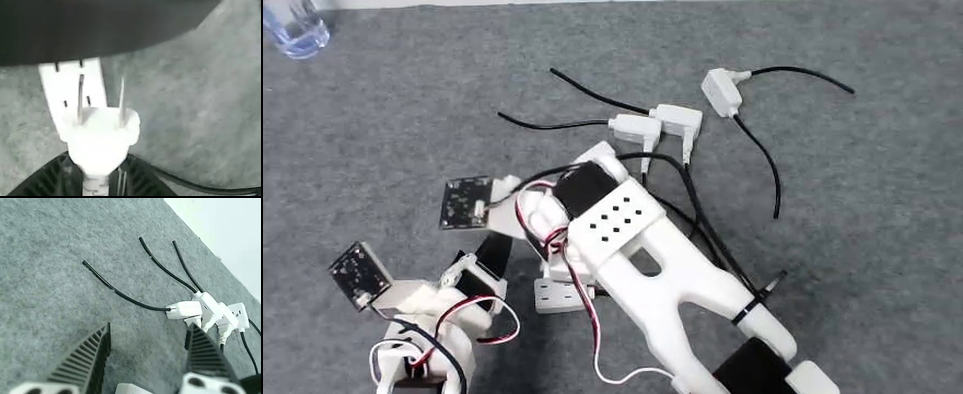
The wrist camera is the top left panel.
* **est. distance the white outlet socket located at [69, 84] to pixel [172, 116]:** 2.7 inches
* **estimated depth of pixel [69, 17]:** 2.2 inches
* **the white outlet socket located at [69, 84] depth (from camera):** 6.6 inches
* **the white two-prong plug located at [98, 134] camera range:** 4.3 inches
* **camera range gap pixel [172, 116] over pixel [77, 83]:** 1.4 inches
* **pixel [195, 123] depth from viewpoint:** 8.1 inches
